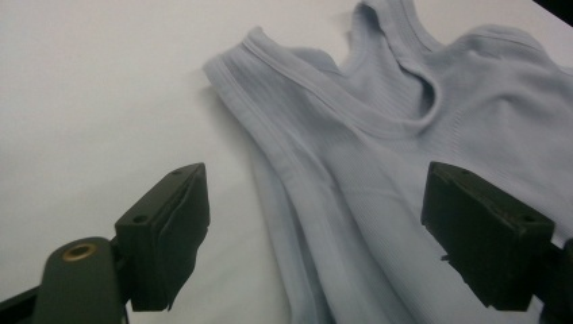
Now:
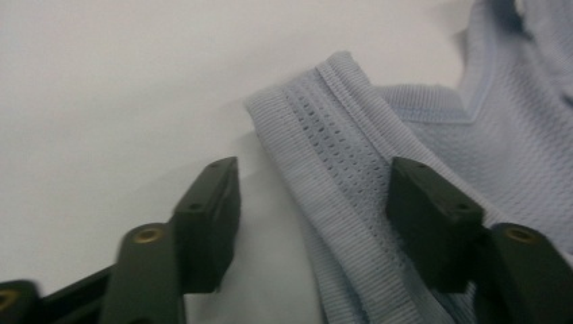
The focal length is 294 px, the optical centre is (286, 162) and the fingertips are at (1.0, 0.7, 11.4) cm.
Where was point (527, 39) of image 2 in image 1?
[383, 35]
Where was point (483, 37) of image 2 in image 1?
[360, 33]
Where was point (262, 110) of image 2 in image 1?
[213, 70]
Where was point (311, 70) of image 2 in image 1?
[240, 44]
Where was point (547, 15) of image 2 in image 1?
[393, 22]
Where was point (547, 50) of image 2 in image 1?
[394, 42]
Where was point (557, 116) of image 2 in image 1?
[397, 78]
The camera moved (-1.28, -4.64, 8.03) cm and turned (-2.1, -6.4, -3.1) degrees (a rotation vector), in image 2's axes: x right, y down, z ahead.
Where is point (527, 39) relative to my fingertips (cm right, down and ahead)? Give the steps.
Match in image 1: (383, 35)
Lens distortion: small
Without the rotation = (383, 35) rotated by (2.1, 6.4, 3.1) degrees = (431, 22)
Disparity in x = 431 - 527 = -96 px
Pixels from centre = 431 - 286 = 145 px
Depth = (focal length · move right - pixels from centre · move ahead) / disparity = (294 · (-1.28) - 145 · 8.03) / (-96) = (-376.32 - 1164.35) / (-96) = -1540.67 / (-96) = 16.0 cm
Right of the camera = (x - centre x) · depth / focal length = (527 - 286) · 16.0 / 294 = 13.1 cm
Down from the camera = (y - centre y) · depth / focal length = (39 - 162) · 16.0 / 294 = -6.7 cm
Offset = (right, down, depth) - fingertips = (13.1, -6.7, 16.0) - (1.0, 0.7, 11.4) = (12.1, -7.4, 4.6) cm
Would the fingertips close on that exact spot? no
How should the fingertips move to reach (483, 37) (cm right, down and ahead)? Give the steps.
Match in image 1: (360, 33)
Lens distortion: small
Without the rotation = (360, 33) rotated by (2.1, 6.4, 3.1) degrees = (405, 20)
Disparity in x = 405 - 483 = -78 px
Pixels from centre = 405 - 286 = 119 px
Depth = (focal length · move right - pixels from centre · move ahead) / disparity = (294 · (-1.28) - 119 · 8.03) / (-78) = (-376.32 - 955.57) / (-78) = -1331.89 / (-78) = 17.1 cm
Right of the camera ≈ 11.6 cm
Down from the camera ≈ -7.4 cm
Offset = (right, down, depth) - fingertips = (11.6, -7.4, 17.1) - (1.0, 0.7, 11.4) = (10.6, -8.1, 5.7) cm
Would the fingertips close on that exact spot? no
